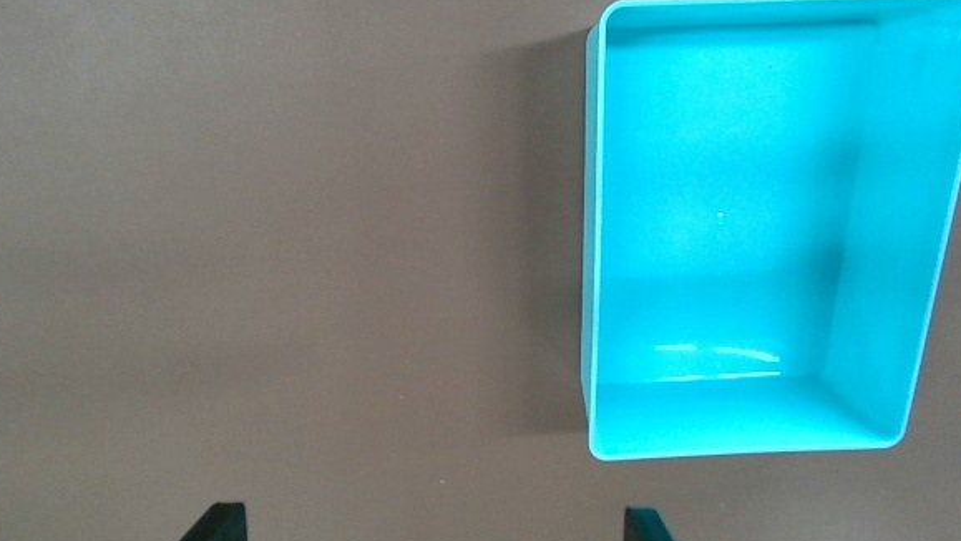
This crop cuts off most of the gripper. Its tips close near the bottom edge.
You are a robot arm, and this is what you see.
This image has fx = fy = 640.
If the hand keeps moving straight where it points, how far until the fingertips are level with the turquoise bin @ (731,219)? 14.6 inches.
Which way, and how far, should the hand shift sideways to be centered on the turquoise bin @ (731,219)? Right 8.6 inches.
